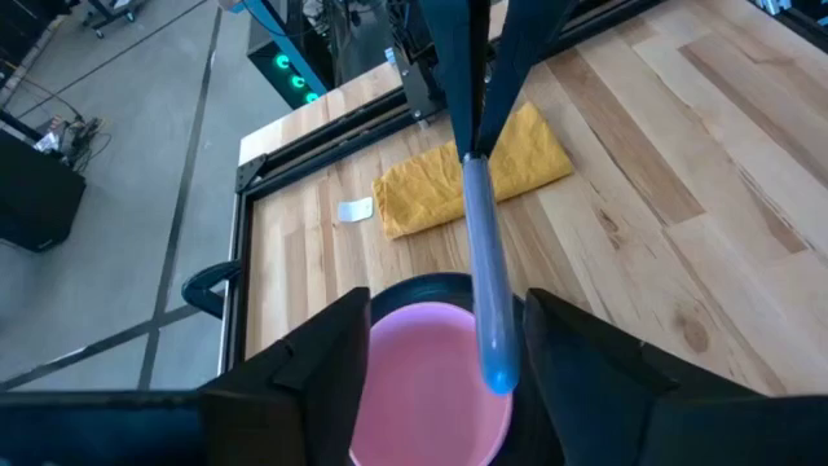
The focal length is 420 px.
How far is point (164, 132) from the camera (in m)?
2.950
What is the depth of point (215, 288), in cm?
66.3
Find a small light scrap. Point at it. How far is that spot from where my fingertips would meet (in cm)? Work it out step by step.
Where the fingertips would meet: pixel (456, 310), depth ≈ 11.0 cm
Small light scrap: pixel (355, 211), depth ≈ 57.6 cm
Ahead = object depth - fingertip depth = 57.6 - 11.0 = 46.6 cm
Right of the fingertips ≈ -9.5 cm
Down from the fingertips ≈ -5.4 cm
Total distance = sqrt(ahead^2 + right^2 + down^2) = sqrt(46.6^2 + (-9.5)^2 + (-5.4)^2) = 47.9 cm
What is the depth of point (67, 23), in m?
4.991
